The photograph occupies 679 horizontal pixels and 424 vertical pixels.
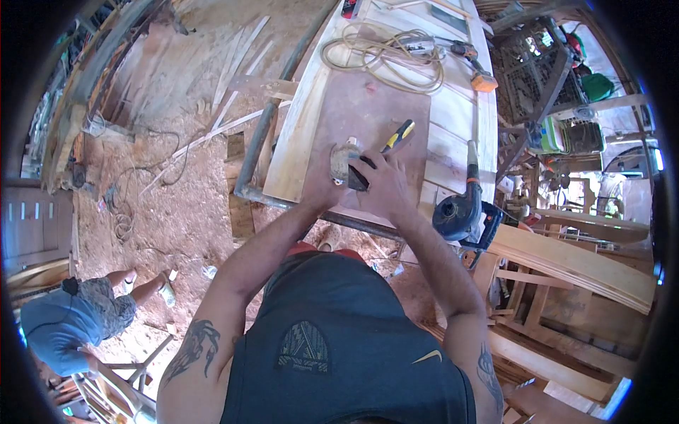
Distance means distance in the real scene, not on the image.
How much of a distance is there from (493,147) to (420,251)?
686 mm

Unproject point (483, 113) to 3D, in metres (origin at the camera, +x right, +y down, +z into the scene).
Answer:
(0.622, -0.460, 0.670)

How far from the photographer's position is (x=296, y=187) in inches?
22.97

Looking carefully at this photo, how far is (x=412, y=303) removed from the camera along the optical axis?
158.9cm

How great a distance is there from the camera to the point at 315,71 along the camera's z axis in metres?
0.576

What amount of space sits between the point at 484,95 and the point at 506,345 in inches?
70.84

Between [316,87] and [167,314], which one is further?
[167,314]

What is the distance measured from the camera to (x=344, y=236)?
148.0 centimetres

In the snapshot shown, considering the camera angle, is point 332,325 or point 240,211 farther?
point 240,211

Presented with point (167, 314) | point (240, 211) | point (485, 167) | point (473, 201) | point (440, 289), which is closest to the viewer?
point (440, 289)

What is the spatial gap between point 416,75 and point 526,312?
182.6cm

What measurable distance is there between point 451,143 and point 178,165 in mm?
1719

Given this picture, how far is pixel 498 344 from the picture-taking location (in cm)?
121.6

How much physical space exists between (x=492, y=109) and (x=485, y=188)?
39.2 centimetres

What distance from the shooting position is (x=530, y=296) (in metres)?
1.122

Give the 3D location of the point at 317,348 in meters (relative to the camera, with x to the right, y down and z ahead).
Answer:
(-0.018, 0.128, 0.197)

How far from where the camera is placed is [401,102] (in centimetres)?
61.9

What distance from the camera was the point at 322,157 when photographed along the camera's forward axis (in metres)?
0.459

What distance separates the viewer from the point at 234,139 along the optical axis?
1.009m

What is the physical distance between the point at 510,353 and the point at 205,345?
6.785 feet

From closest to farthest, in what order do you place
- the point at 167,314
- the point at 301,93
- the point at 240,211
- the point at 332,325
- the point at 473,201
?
the point at 332,325 < the point at 473,201 < the point at 301,93 < the point at 240,211 < the point at 167,314

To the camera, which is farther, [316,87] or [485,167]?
[485,167]

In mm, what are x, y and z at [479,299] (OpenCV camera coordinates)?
(271, 142, 325)
